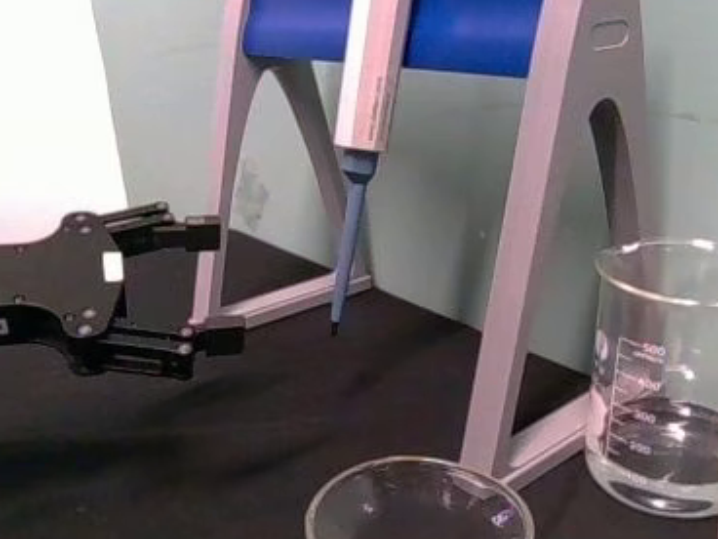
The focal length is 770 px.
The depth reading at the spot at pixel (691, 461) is 35.3 cm.
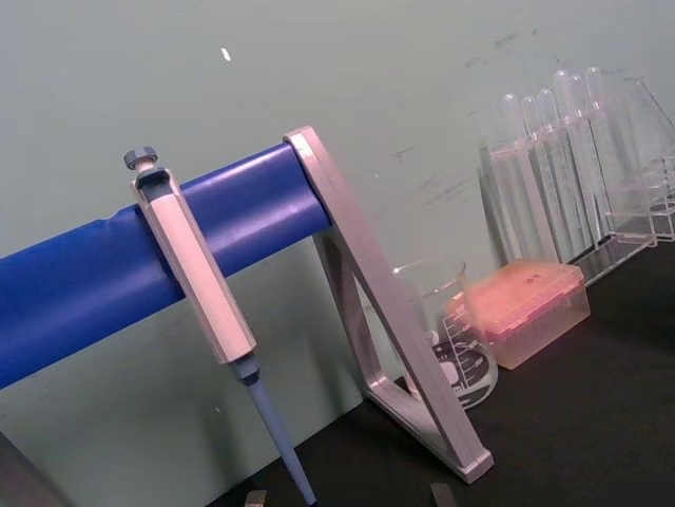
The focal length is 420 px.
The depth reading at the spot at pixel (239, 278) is 46.2 cm.
